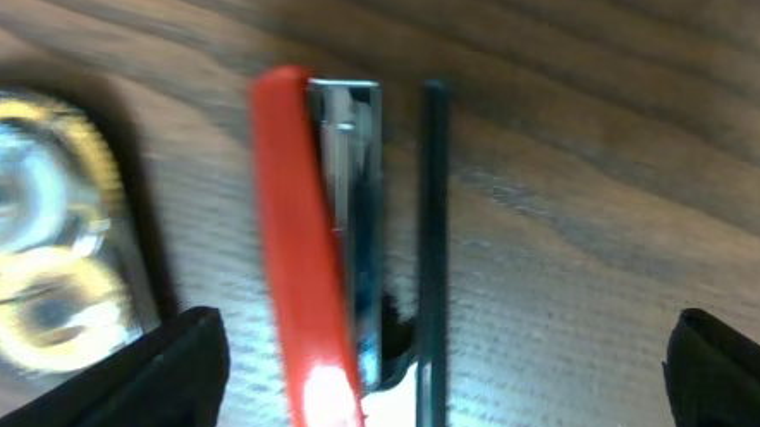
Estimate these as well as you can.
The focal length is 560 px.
Q: How much lateral travel brings the tool tip in line with the red-and-chrome stapler near 363,376? Tell me briefly.
A: 0.016m to the left or so.
Q: Along the approach axis, how far is the red-and-chrome stapler near 363,376 ahead of the jaws? Tell me briefly.
A: 0.015m ahead.
Q: Gripper-frame vertical error to the red-and-chrome stapler near 363,376? Tell me briefly.
A: That's 0.026m down, gripper frame.
